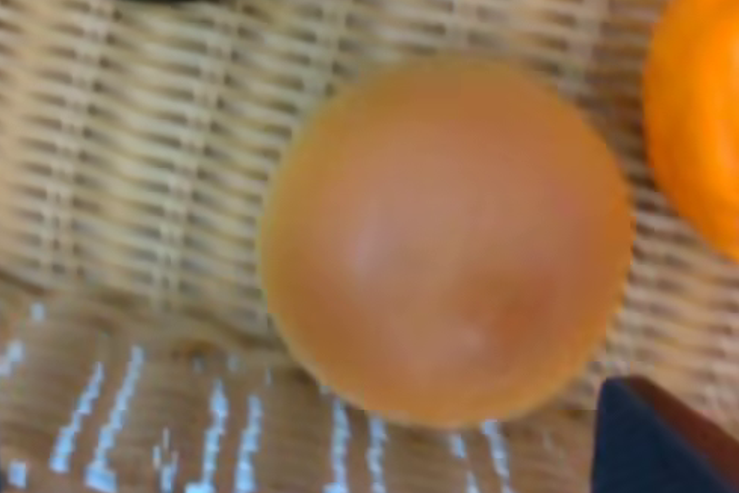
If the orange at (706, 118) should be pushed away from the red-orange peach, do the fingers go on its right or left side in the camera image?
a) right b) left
b) left

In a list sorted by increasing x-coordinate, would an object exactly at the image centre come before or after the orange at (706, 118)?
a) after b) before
b) before

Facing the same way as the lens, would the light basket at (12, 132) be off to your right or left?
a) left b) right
a) left

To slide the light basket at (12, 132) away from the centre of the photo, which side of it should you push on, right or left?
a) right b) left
a) right

